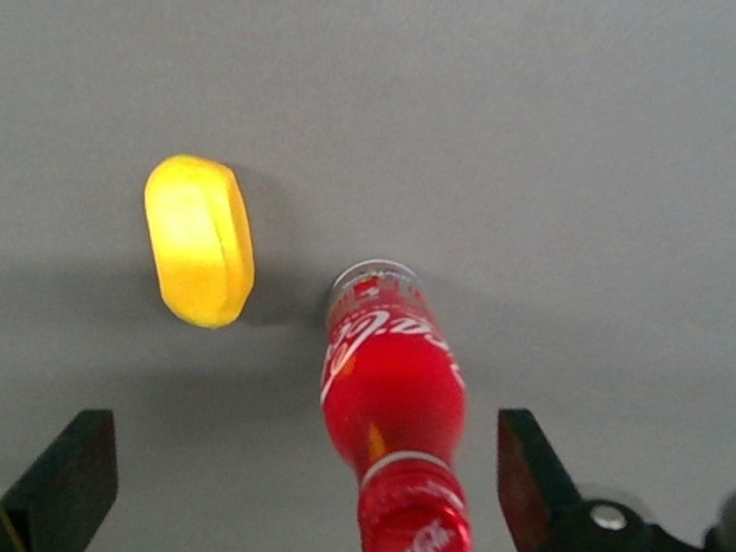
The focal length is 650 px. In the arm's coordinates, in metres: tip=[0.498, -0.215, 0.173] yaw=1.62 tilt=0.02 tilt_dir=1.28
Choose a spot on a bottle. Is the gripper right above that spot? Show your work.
Bottle: at (393, 396)
Where the gripper would land: (314, 259)
Offset right in the picture: about 0.026 m
Offset up in the picture: about -0.008 m
Picture right, in the arm's axes = (cos(yaw), sin(yaw)) = (cos(1.62), sin(1.62)) = (-0.049, 0.999)
Picture up, in the arm's axes = (-sin(yaw), cos(yaw)) = (-0.999, -0.049)
Move = offset right * picture right + offset up * picture up = 0.026 * (-0.049, 0.999) + (-0.008) * (-0.999, -0.049) = (0.007, 0.026) m
New position = tip + move = (0.498, -0.215) + (0.007, 0.026) = (0.505, -0.189) m
Distance to move = sqrt(0.007^2 + 0.026^2) = 0.027 m
Lined up (within 0.02 m)? 0.027 >= 0.02, so no
